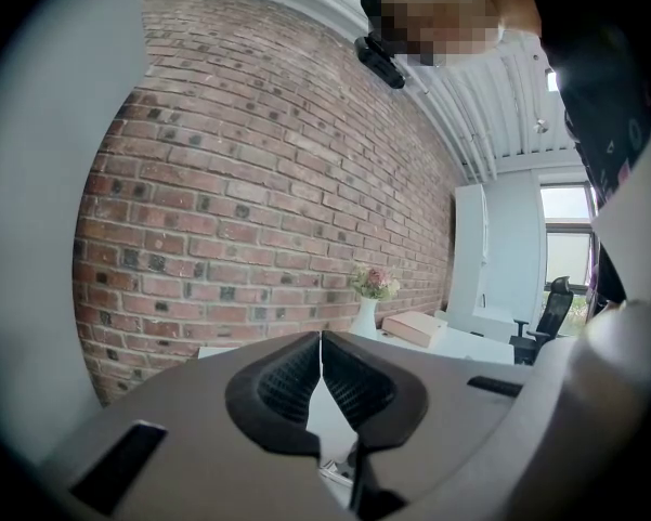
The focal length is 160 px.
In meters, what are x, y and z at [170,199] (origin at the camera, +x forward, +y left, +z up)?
(0.317, 0.410, 0.157)

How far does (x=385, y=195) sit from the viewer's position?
2.590ft

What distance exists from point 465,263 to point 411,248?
838 mm

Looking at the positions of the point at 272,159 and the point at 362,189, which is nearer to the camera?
the point at 272,159

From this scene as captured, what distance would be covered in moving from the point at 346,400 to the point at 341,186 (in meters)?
0.669

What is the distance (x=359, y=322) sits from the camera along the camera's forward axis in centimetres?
54.9

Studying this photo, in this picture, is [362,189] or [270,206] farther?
[362,189]

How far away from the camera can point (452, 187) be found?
151.5 cm

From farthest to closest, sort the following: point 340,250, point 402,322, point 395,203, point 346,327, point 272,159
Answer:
1. point 395,203
2. point 402,322
3. point 346,327
4. point 340,250
5. point 272,159

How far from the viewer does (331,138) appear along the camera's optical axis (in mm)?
580

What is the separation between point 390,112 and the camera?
2.668ft

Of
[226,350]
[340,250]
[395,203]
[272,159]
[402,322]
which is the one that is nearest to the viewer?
[226,350]

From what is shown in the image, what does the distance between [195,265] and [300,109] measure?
66.4cm

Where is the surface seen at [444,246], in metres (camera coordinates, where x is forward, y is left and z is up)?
(1.372, -1.133, 0.123)

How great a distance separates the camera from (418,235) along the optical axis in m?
1.031

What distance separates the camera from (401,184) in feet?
2.882

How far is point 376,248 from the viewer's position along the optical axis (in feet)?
2.544

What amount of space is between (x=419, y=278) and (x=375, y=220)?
2.070ft

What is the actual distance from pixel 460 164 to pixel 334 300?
283.3 centimetres

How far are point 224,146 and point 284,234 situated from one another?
33.1 cm

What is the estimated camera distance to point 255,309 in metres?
0.478

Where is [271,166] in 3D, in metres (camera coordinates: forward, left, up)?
(0.462, 0.172, 0.301)

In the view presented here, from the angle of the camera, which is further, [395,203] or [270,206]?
[395,203]
